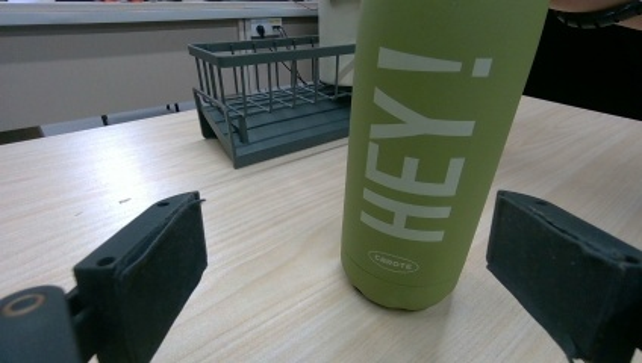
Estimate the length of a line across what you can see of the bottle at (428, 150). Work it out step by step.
Actual size ≈ 6.2 cm
Edge pixels: (349, 144), (499, 157)
Size in pixels = sqrt((499 - 349)^2 + (157 - 144)^2) = 151 px
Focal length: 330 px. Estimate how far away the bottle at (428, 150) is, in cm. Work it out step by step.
Depth = focal length * actual size / size in pixels = 330 * 6.2 / 151 = 13.5 cm
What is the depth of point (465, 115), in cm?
11.7
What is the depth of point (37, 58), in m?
1.185
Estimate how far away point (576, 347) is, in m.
0.067
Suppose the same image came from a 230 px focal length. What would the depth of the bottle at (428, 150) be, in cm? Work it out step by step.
Depth = focal length * actual size / size in pixels = 230 * 6.2 / 151 = 9.4 cm
